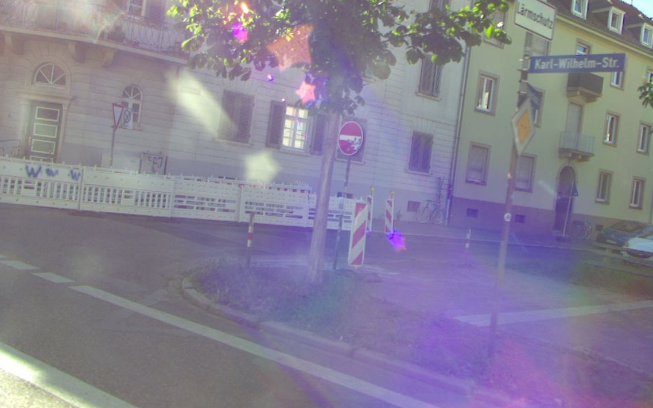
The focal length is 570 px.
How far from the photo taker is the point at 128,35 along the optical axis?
59.1 feet

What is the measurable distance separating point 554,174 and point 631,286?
19.9 metres

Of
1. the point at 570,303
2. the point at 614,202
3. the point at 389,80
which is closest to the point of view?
the point at 389,80

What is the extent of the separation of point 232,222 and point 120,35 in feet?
22.6

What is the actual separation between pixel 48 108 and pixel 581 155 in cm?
2577

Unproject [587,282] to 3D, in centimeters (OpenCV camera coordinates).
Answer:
(543, 155, 1188)

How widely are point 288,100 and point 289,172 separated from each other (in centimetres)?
260

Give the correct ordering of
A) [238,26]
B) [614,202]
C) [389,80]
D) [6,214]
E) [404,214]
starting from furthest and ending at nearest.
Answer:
1. [614,202]
2. [404,214]
3. [6,214]
4. [389,80]
5. [238,26]

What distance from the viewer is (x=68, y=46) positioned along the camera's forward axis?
17.0m

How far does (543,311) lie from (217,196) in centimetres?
930

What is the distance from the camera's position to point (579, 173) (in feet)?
103

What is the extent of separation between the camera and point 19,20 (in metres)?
17.6

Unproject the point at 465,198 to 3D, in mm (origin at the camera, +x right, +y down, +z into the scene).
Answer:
(6611, -295, 26987)

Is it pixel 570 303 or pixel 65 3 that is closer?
pixel 570 303

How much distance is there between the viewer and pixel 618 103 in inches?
1285

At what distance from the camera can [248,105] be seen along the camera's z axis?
2032 cm

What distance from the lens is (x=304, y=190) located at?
61.9 ft

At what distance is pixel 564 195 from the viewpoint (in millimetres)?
31820

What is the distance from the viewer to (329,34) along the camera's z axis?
5.58 m

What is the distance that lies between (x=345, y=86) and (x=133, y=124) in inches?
456

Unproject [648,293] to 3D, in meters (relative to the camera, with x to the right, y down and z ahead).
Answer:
(6.28, 1.67, 11.13)

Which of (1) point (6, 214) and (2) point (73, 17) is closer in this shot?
(1) point (6, 214)

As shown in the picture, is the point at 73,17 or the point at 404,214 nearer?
the point at 73,17
